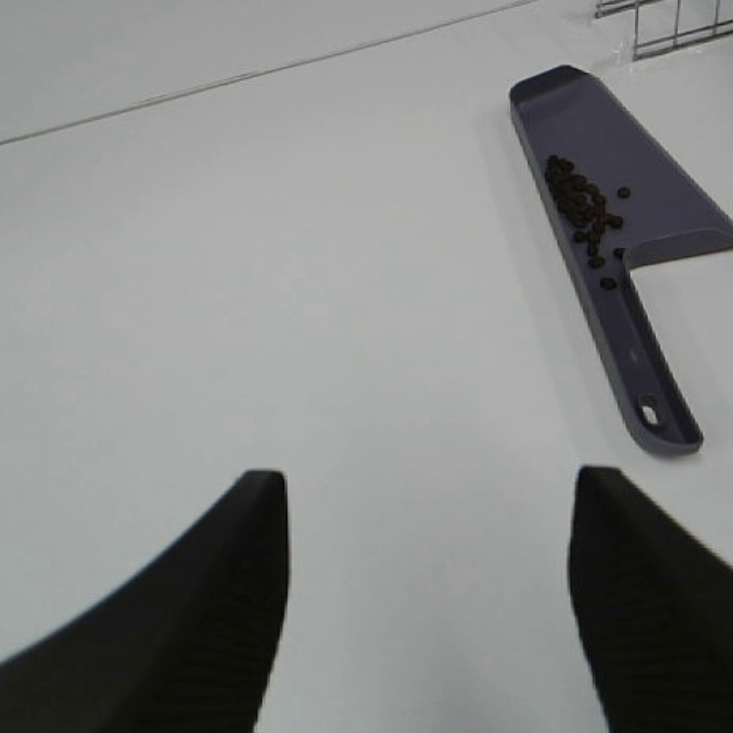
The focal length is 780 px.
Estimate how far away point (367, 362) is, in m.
0.473
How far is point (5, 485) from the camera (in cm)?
44.4
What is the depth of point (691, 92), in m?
0.618
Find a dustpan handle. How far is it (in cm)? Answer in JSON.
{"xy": [651, 392], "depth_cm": 42.8}
